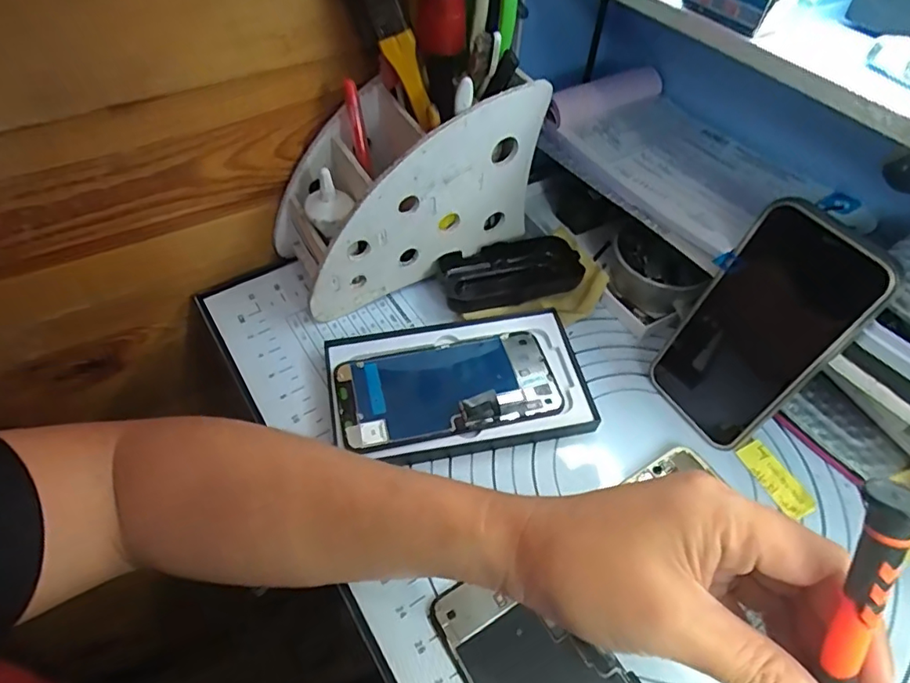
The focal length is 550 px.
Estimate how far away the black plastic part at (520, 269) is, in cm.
43.2
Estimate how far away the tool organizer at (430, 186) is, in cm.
40.8
